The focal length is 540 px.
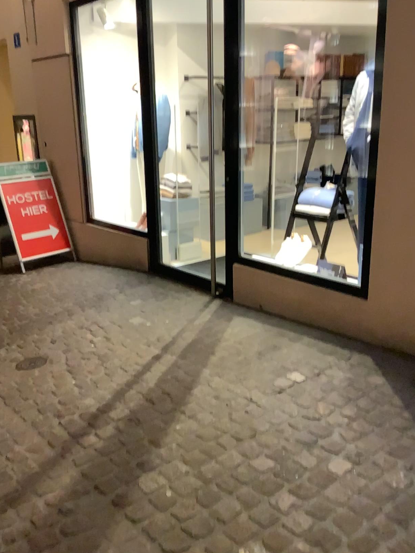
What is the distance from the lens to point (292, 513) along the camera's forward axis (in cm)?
196

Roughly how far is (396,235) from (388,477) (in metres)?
1.44

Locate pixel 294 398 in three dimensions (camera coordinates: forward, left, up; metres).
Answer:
(2.76, -0.44, -0.61)

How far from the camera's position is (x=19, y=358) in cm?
351

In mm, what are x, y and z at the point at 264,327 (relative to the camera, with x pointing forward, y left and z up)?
(3758, -388, -350)

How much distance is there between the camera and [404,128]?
115 inches

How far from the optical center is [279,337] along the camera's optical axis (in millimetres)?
3578

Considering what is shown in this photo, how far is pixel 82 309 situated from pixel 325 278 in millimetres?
1952

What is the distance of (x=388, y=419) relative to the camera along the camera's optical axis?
2510mm

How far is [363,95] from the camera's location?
3.54 metres

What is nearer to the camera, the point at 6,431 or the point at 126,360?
the point at 6,431

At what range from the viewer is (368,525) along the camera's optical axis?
6.13 ft

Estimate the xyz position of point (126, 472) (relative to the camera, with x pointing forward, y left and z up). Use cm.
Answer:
(224, 33, -80)

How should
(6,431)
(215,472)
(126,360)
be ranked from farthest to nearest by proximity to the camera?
(126,360) → (6,431) → (215,472)

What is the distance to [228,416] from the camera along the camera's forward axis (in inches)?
103

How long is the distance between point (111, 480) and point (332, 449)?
0.92 meters

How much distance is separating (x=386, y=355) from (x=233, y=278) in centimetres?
140

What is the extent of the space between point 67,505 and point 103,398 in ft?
2.75

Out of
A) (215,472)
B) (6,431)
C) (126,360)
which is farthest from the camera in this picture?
(126,360)

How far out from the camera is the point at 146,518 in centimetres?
197

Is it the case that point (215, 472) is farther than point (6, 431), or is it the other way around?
point (6, 431)

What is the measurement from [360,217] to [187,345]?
1.48 meters
